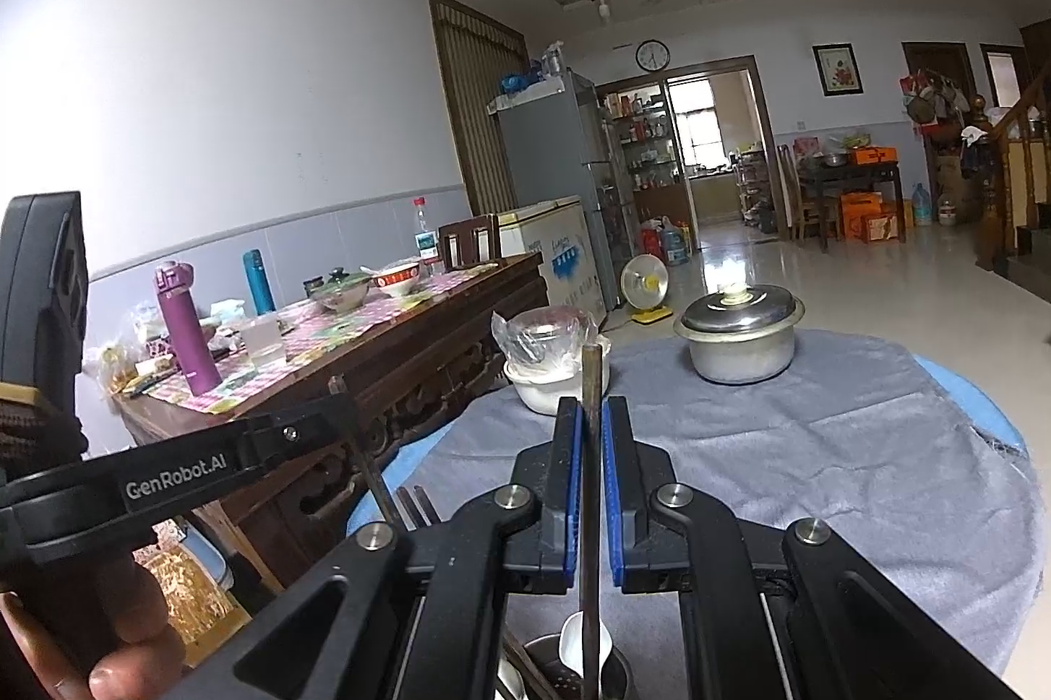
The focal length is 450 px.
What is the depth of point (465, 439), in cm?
67.5
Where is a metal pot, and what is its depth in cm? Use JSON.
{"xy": [741, 329], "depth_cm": 63.3}
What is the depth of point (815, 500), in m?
0.382
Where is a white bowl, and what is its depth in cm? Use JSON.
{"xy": [540, 397], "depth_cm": 69.1}
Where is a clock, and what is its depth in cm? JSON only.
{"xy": [652, 55], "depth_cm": 435.0}
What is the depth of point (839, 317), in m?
2.201
